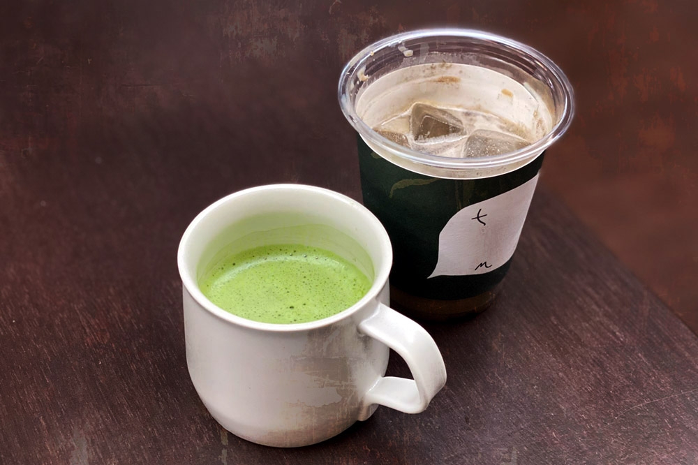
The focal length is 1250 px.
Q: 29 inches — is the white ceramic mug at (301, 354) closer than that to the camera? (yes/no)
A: yes
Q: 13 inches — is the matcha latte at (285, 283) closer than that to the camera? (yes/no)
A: no
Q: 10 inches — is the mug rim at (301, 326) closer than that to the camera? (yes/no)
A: no
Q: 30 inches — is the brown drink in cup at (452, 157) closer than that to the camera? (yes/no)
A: yes
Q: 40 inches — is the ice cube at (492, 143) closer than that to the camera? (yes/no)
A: yes
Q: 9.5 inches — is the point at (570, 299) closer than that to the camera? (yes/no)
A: no
